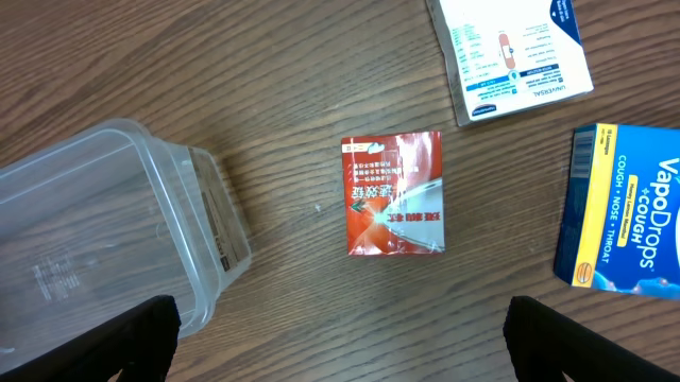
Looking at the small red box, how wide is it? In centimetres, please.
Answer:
6.8
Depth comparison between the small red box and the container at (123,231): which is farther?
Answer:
container
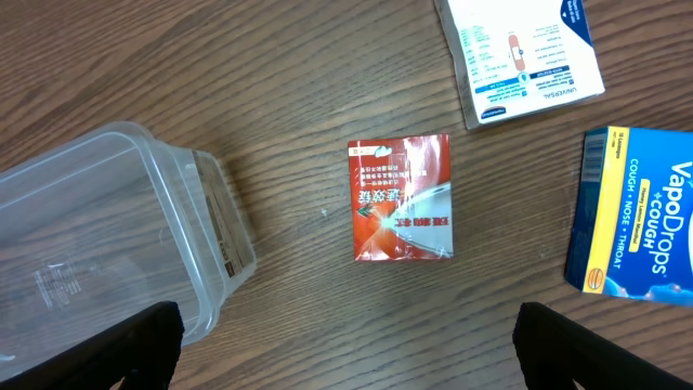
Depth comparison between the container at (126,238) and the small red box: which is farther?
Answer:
container
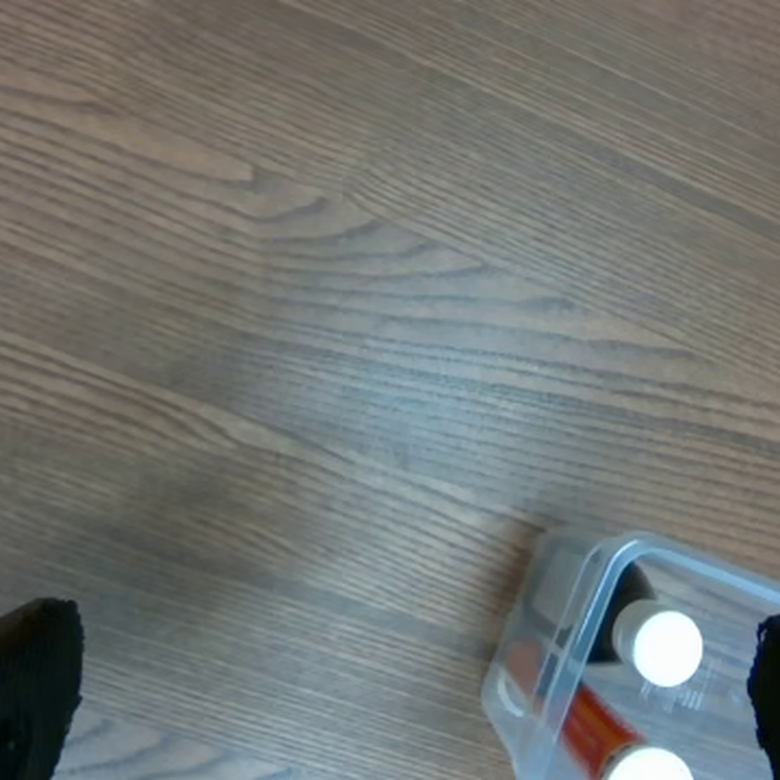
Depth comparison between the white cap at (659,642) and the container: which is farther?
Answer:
container
